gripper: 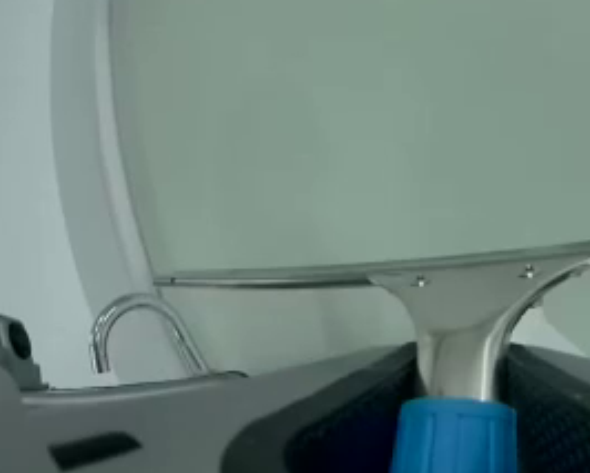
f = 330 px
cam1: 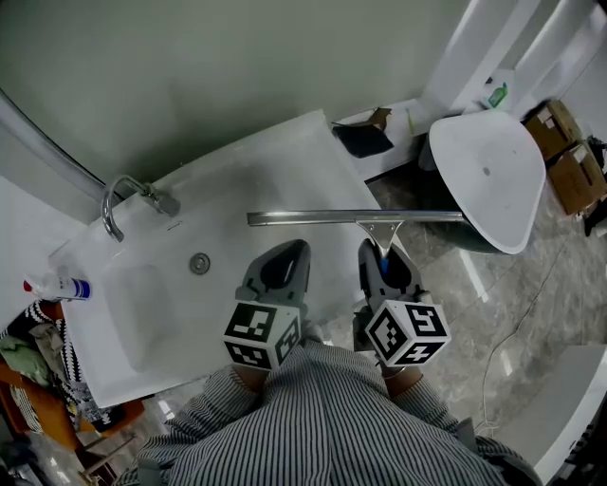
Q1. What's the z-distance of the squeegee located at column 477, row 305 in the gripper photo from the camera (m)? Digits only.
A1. 0.095

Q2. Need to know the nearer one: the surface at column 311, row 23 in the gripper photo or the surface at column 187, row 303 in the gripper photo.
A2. surface at column 311, row 23 in the gripper photo

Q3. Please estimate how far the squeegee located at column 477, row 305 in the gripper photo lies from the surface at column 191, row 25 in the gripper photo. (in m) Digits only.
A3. 0.916

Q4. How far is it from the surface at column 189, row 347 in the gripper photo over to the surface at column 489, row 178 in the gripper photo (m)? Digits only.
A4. 0.634

